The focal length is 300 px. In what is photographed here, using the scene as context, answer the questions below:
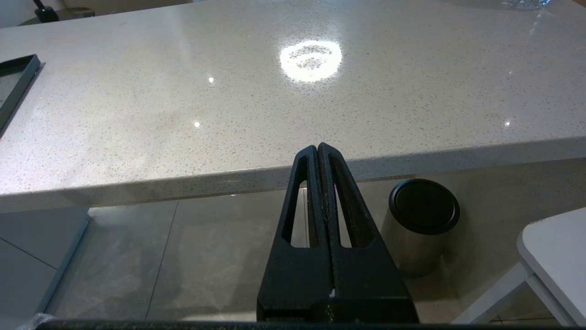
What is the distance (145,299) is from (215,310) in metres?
0.280

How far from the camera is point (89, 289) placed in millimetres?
1123

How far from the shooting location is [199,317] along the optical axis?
1014 mm

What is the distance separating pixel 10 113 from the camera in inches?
19.25

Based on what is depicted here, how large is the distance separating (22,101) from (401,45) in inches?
26.36

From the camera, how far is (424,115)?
0.373 m

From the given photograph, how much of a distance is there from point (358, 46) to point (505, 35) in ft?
0.778

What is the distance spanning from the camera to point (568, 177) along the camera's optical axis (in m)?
0.548

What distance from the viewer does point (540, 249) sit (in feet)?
1.099

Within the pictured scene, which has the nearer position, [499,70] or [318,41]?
[499,70]

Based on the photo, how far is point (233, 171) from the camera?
1.132ft

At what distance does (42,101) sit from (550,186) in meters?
0.969

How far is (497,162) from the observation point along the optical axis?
1.141ft

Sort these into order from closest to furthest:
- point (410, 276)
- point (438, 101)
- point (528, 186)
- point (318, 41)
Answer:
point (438, 101) → point (318, 41) → point (528, 186) → point (410, 276)

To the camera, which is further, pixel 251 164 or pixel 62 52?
pixel 62 52

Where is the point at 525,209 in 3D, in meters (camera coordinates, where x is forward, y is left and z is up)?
(0.644, -0.511, -0.095)

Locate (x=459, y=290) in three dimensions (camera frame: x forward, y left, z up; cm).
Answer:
(97.6, -55.2, -41.6)

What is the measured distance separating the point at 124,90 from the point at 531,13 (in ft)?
2.370

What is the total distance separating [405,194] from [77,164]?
840 mm

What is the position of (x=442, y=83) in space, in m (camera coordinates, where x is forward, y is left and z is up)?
(0.411, -0.208, 0.117)

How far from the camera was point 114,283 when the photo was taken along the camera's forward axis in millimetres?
1130

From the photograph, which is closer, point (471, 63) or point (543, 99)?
point (543, 99)

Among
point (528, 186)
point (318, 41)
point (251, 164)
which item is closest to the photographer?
point (251, 164)
